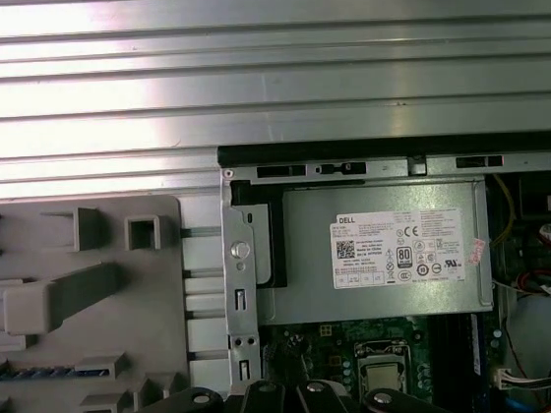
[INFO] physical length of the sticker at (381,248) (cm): 7.6
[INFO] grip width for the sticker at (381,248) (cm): 4.1
